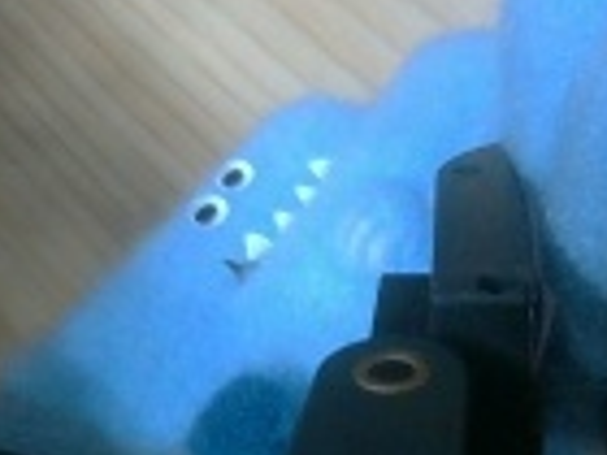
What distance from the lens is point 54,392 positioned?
0.375 ft

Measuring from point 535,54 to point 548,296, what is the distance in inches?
1.08

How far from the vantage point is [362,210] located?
0.363 ft

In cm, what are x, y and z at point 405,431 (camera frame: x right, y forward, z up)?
(0.7, 6.5, -1.4)

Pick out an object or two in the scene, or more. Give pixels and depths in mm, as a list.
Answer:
- glove [283,318]: 106 mm

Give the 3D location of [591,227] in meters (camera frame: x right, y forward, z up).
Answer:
(0.027, 0.084, 0.000)

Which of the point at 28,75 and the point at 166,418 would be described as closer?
the point at 166,418

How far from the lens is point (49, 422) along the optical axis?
4.38 inches

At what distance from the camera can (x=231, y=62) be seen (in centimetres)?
20.0

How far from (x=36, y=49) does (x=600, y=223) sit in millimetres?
170

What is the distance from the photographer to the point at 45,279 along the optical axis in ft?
0.645

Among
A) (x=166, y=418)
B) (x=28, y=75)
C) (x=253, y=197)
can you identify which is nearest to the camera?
(x=166, y=418)

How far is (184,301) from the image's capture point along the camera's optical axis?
114mm

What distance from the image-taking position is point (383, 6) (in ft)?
0.623

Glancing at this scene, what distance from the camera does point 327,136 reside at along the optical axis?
12.5cm

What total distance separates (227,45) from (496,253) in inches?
5.21

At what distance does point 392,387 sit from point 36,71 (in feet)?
0.564

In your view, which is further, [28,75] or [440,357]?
[28,75]
